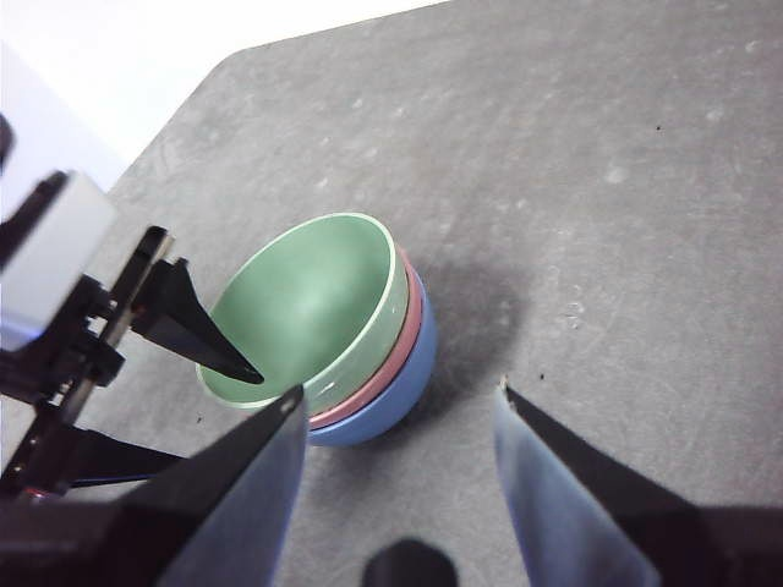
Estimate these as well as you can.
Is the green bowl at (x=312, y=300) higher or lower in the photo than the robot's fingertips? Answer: Higher.
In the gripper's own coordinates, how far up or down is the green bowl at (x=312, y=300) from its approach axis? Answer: 8.4 centimetres down.
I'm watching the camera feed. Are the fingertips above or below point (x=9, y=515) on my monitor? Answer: Above.
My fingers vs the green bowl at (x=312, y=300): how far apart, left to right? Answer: 6.6 centimetres to the left.
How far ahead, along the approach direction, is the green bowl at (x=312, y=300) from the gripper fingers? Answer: 27.1 centimetres.
